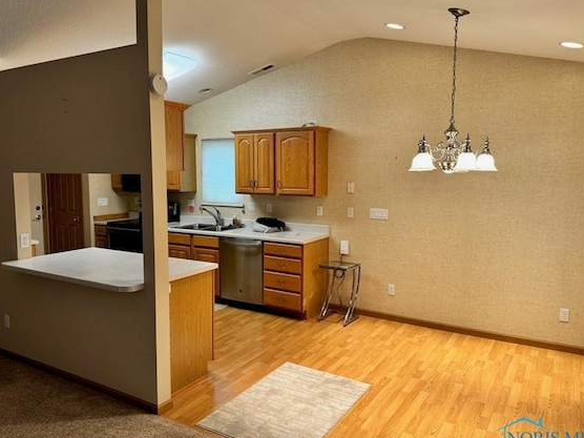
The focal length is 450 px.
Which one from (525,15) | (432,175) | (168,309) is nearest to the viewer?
(525,15)

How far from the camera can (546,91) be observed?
3982 mm

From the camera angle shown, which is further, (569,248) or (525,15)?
(569,248)

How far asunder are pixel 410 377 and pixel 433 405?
44cm

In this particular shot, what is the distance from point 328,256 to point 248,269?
0.93 meters

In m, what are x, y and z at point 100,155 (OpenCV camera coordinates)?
(-1.31, -0.43, 3.06)

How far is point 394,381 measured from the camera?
11.5 ft

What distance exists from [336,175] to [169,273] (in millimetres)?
2546

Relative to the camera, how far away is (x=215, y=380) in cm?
348

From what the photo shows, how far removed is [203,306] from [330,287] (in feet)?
6.95

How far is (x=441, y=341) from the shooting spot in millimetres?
4348

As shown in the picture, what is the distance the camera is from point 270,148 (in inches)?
206

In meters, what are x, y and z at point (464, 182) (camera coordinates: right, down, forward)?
(1.65, -0.35, 4.41)

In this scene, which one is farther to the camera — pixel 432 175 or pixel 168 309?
pixel 432 175

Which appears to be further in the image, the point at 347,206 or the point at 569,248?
the point at 347,206

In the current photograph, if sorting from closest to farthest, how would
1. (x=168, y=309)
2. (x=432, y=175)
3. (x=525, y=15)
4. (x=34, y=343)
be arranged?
(x=525, y=15) < (x=168, y=309) < (x=34, y=343) < (x=432, y=175)

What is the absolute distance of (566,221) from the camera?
3984 millimetres

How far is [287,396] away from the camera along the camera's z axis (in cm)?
324

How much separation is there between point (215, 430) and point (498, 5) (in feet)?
9.68

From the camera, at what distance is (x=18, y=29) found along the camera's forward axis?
325cm

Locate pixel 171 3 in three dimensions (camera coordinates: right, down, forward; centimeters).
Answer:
(-90, -161, 335)

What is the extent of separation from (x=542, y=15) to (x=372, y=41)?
98.2 inches

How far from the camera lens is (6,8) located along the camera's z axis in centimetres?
294
